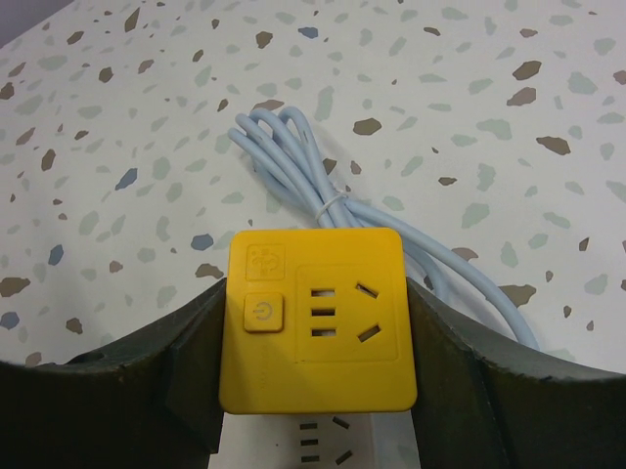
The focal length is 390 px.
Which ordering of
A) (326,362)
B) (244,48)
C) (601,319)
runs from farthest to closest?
(244,48), (601,319), (326,362)

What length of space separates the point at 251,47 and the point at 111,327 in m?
0.237

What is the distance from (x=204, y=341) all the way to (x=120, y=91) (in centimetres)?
30.9

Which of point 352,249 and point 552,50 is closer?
point 352,249

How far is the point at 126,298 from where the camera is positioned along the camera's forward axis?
0.251 metres

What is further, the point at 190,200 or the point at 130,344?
the point at 190,200

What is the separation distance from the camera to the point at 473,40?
0.262 metres

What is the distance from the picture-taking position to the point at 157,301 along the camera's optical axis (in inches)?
9.62

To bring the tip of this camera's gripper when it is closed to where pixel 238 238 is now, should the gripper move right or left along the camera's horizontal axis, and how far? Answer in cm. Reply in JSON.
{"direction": "left", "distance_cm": 2.7}

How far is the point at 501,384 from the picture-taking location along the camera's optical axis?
6.1 centimetres

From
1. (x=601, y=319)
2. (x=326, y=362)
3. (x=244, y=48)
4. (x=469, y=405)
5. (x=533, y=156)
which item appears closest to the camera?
(x=469, y=405)

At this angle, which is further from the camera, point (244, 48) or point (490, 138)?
point (244, 48)

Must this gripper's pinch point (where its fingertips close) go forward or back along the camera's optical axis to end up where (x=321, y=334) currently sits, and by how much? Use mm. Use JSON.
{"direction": "back", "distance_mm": 24}

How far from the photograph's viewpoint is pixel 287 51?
30.0 cm

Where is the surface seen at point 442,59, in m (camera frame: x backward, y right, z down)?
(-0.262, 0.084, -0.125)

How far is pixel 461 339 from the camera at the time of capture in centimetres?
8.6

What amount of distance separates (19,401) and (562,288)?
0.718 feet

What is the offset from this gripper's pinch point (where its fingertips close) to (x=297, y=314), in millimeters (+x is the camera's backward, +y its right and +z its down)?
(25, -6, 6)

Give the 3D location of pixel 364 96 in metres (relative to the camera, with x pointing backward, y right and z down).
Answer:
(-0.267, 0.030, -0.100)

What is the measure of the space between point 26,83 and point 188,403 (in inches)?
16.35

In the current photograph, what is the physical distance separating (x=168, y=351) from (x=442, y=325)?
64 millimetres

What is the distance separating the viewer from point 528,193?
0.708 ft

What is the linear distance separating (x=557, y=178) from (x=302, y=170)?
144 mm

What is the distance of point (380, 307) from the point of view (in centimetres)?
12.5

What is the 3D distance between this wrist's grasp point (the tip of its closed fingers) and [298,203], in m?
0.095

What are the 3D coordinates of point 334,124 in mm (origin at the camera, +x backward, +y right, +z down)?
(-264, 9, -80)

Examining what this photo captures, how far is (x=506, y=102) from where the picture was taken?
239mm
